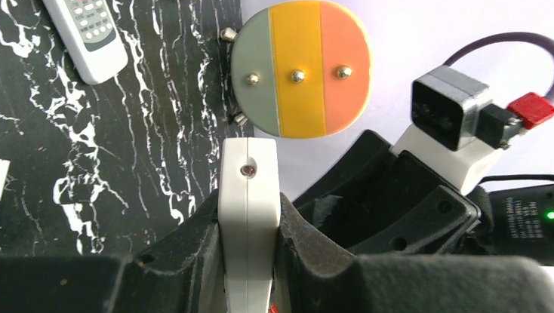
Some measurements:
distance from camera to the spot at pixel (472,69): 0.683 m
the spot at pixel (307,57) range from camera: 0.531 m
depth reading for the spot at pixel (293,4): 0.509 m
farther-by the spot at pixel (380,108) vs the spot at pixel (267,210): 0.643 m
